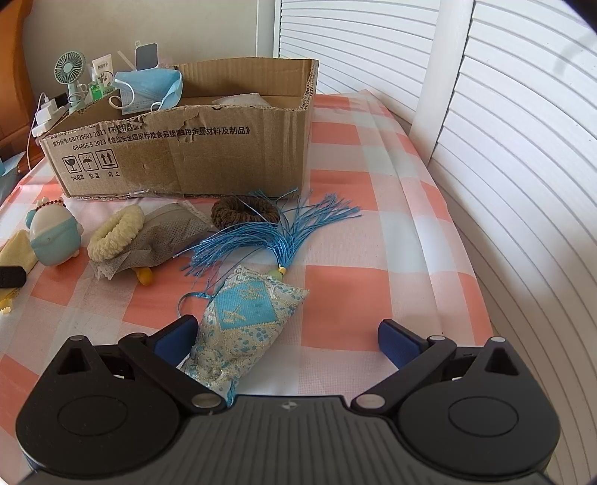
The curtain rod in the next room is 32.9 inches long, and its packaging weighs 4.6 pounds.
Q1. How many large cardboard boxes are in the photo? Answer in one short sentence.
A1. There is one large cardboard box.

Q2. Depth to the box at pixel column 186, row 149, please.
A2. 0.184 m

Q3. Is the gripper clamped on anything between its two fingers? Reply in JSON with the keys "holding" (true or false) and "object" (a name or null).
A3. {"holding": false, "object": null}

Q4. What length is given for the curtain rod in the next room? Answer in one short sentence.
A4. The curtain rod is given as 32.9 inches long.

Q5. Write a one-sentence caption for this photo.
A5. An open gripper reaches over a checked cloth scattered with small items in front of an open cardboard box.

